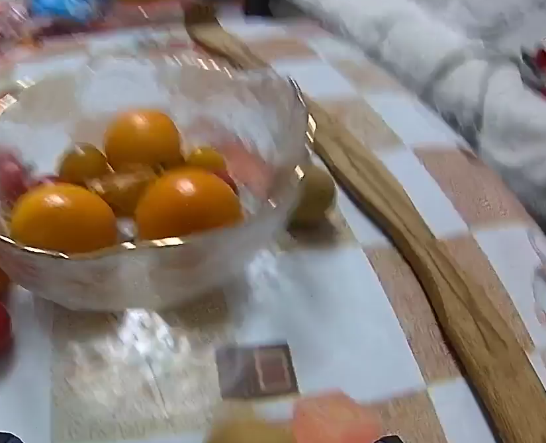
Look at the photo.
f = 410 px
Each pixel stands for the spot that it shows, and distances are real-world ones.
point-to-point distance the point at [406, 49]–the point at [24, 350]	45 inches
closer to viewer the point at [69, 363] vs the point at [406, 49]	the point at [69, 363]
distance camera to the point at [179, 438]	4 inches
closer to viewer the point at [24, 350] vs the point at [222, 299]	the point at [24, 350]
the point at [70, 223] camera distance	5 inches
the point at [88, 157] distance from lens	6 inches
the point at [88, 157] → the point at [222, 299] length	3 inches
